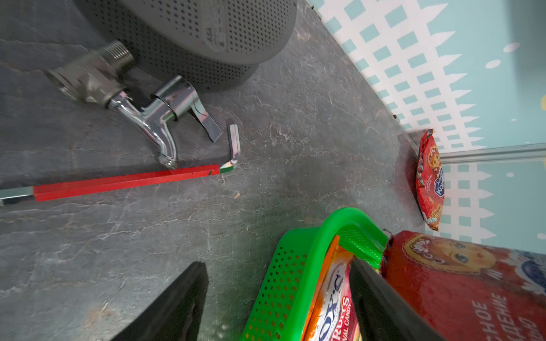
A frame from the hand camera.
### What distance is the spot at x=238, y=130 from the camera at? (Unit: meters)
0.24 m.

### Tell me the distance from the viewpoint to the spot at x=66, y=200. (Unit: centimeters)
It's 14 cm away.

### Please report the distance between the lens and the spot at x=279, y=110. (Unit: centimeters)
Estimated at 28 cm.

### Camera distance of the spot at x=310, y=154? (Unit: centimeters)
It's 32 cm away.

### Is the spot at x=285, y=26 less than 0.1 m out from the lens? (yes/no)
No.

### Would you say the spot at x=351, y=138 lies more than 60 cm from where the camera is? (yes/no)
No.

